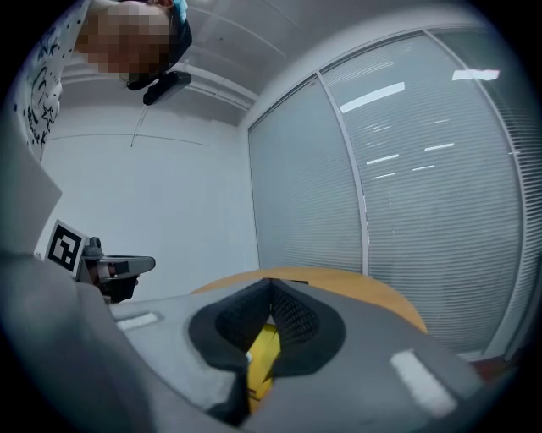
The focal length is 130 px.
What's the camera depth reading for point (212, 285)?

687 mm or so.

Compute the norm of the vector from point (281, 182) to point (262, 211).

Roughly 399 mm in a straight line.

Give me the range from the camera to point (328, 255).

The camera is 859 mm from point (328, 255).

Find which of point (235, 111) and point (262, 211) lies farther from the camera.

It's point (235, 111).

Order point (367, 165) and point (281, 182) by distance to the camera: which is closest?

Should be point (367, 165).

